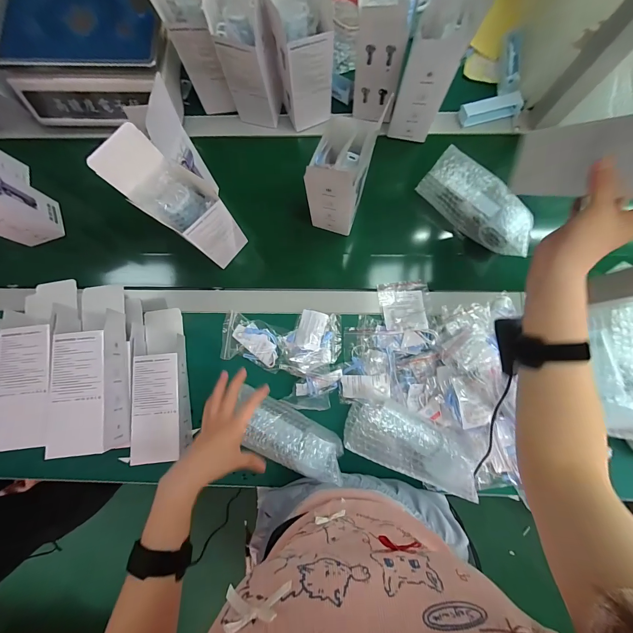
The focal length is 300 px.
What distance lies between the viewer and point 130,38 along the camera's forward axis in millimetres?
484

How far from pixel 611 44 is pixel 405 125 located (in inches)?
10.77

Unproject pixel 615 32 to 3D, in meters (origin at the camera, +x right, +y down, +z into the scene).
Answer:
(0.395, -0.375, 0.396)

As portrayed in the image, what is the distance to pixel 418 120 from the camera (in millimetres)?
519

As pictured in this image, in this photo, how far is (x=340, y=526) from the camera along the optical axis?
1.043ft

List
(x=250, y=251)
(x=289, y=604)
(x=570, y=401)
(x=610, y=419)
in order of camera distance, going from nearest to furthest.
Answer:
1. (x=289, y=604)
2. (x=570, y=401)
3. (x=610, y=419)
4. (x=250, y=251)

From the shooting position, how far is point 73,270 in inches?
28.19

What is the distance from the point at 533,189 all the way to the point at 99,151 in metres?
0.53

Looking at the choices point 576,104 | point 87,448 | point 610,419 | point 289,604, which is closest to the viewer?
point 289,604

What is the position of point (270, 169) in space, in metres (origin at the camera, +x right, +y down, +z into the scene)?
(-0.112, -0.359, 0.734)

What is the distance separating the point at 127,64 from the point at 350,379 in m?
0.64

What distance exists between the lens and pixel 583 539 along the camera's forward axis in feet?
0.75

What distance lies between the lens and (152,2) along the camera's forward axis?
0.41 meters

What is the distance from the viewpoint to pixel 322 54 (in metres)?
0.45

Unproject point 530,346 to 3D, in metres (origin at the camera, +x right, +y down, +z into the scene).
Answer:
(0.227, 0.032, 0.319)

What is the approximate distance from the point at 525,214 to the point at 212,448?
581mm

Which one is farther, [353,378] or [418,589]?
[353,378]

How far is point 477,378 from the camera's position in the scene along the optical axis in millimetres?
454

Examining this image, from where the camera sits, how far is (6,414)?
404 millimetres

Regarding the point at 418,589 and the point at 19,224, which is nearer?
the point at 418,589

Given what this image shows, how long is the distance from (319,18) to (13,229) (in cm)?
60.2

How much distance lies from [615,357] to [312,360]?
0.44 metres

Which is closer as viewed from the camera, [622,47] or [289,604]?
[289,604]
